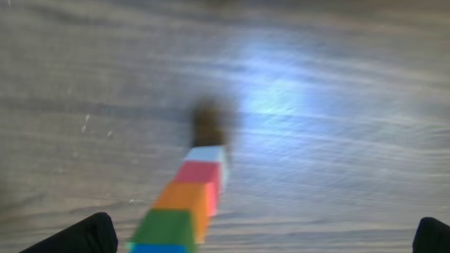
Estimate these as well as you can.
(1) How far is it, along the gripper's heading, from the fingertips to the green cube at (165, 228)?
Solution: ~0.041m
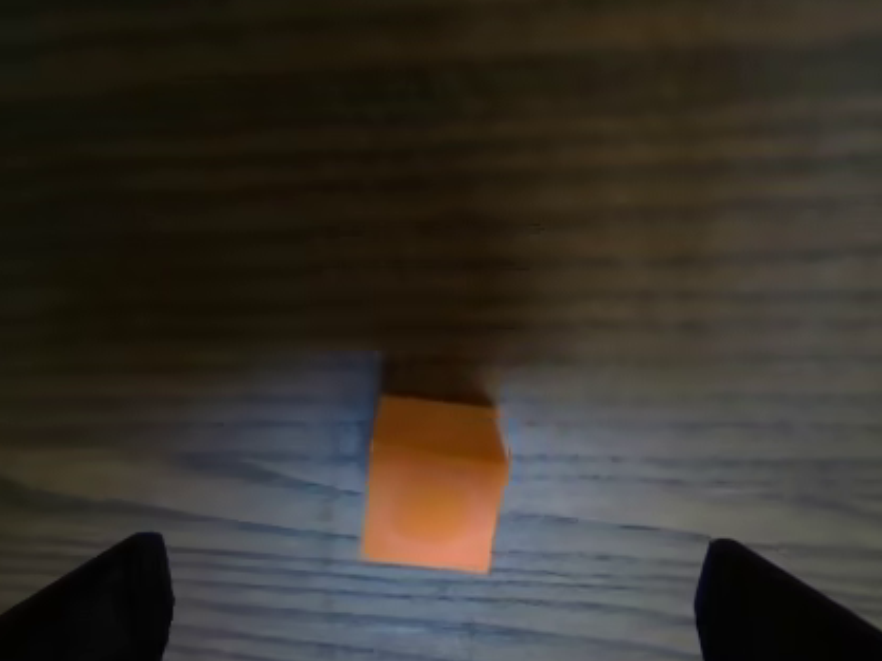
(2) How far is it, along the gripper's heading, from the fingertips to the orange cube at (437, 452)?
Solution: ~0.035m
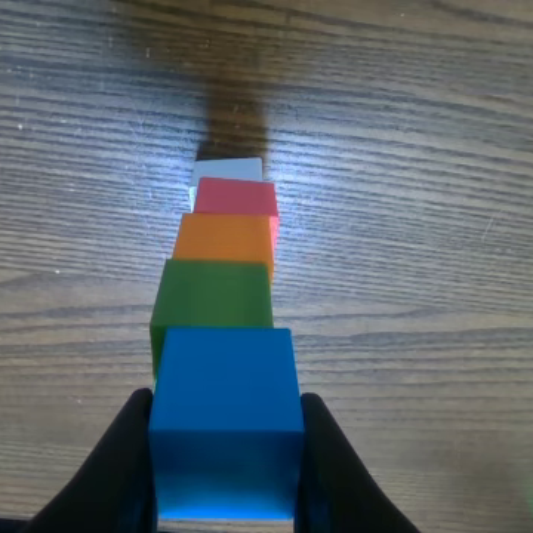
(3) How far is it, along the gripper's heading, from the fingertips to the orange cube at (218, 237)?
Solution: ~0.044m
